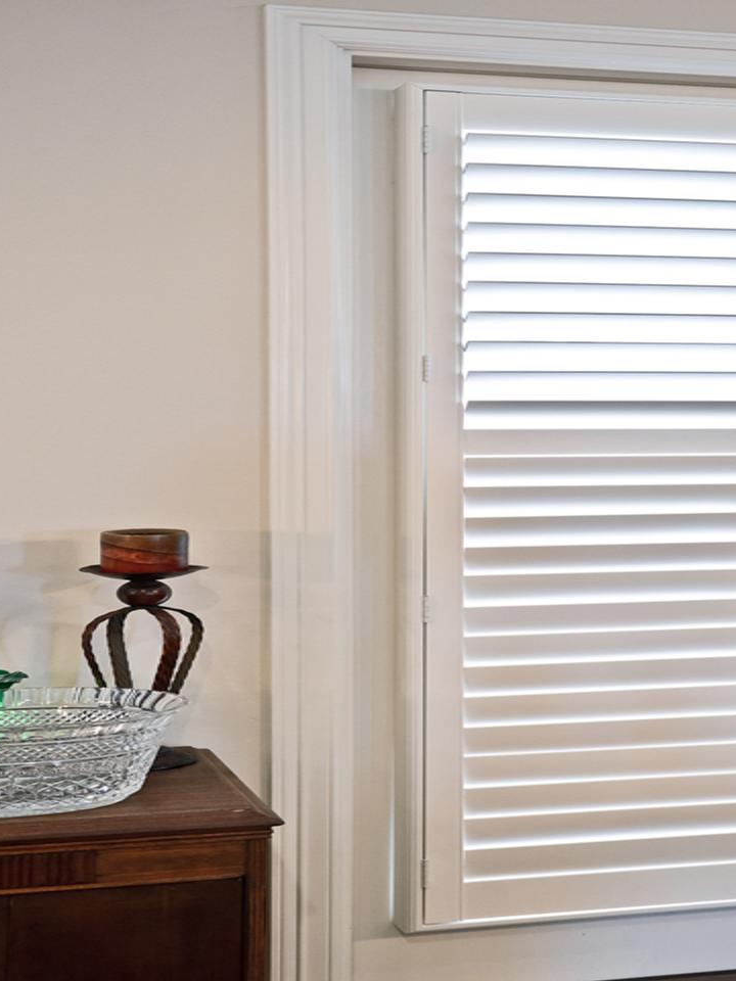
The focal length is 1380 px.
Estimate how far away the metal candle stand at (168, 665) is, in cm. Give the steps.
Edge pixels: (152, 576), (152, 772)
Physical size ~ 34.9 cm
Size in the image = 772 - 576 = 196 px
Depth = focal length * physical size / size in the image = 1380 * 34.9 / 196 = 245.7 cm
